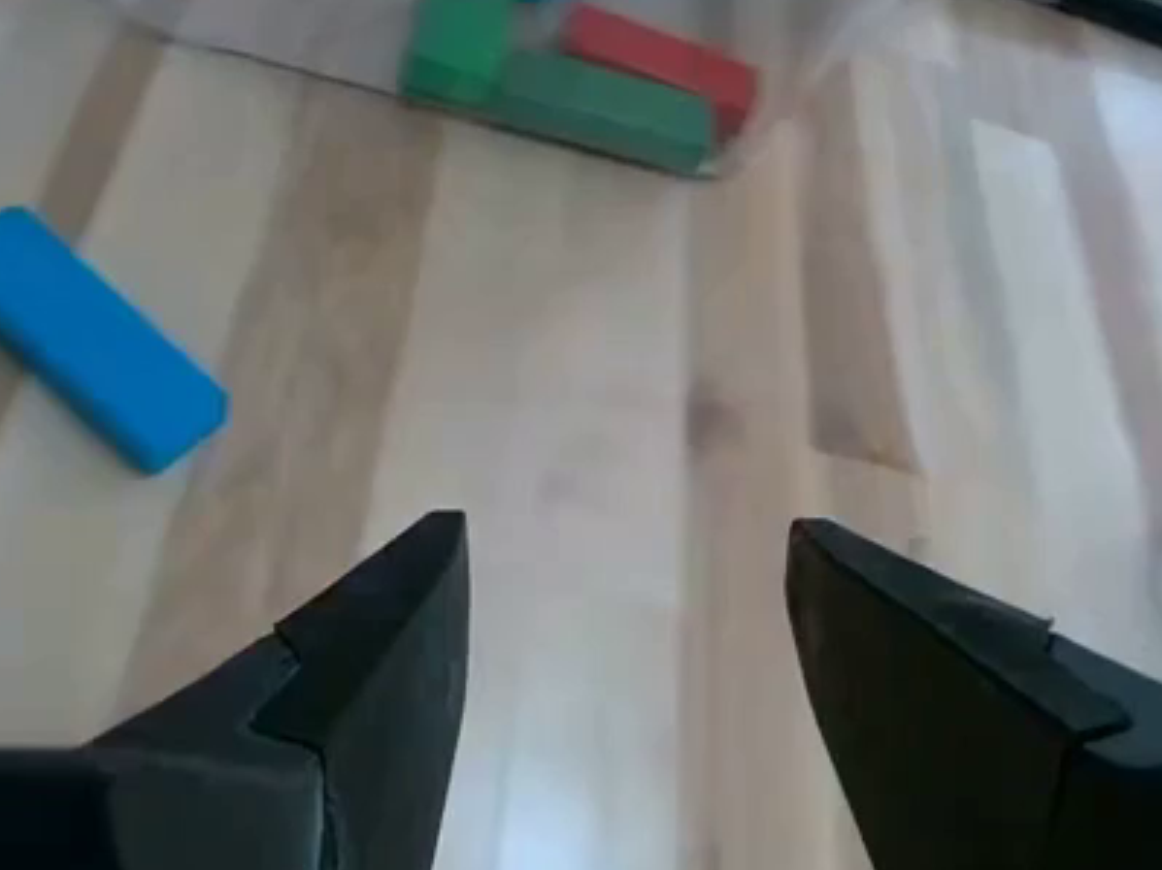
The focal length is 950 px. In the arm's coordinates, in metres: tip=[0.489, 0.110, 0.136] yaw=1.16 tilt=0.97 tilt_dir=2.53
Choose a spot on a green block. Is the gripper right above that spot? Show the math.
Green block: pixel (572, 100)
Where the gripper would land: (437, 774)
Error right in the picture ≈ 0.025 m
Error up in the picture ≈ 0.211 m
Picture right, in the arm's axes = (cos(yaw), sin(yaw)) = (cos(1.16), sin(1.16)) = (0.399, 0.917)
Picture up, in the arm's axes = (-sin(yaw), cos(yaw)) = (-0.917, 0.399)
Move = error right * picture right + error up * picture up = 0.025 * (0.399, 0.917) + 0.211 * (-0.917, 0.399) = (-0.184, 0.107) m
Goal = tip + move = (0.489, 0.110) + (-0.184, 0.107) = (0.305, 0.217) m
Distance to move = sqrt((-0.184)^2 + 0.107^2) = 0.213 m
Lined up (within 0.02 m)? 0.213 >= 0.02, so no
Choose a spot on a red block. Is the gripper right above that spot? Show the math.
Red block: pixel (610, 39)
Where the gripper would land: (437, 774)
Error right in the picture ≈ 0.037 m
Error up in the picture ≈ 0.243 m
Picture right, in the arm's axes = (cos(yaw), sin(yaw)) = (cos(1.16), sin(1.16)) = (0.399, 0.917)
Picture up, in the arm's axes = (-sin(yaw), cos(yaw)) = (-0.917, 0.399)
Move = error right * picture right + error up * picture up = 0.037 * (0.399, 0.917) + 0.243 * (-0.917, 0.399) = (-0.208, 0.131) m
Goal = tip + move = (0.489, 0.110) + (-0.208, 0.131) = (0.281, 0.241) m
Distance to move = sqrt((-0.208)^2 + 0.131^2) = 0.246 m
Lined up (within 0.02 m)? 0.246 >= 0.02, so no
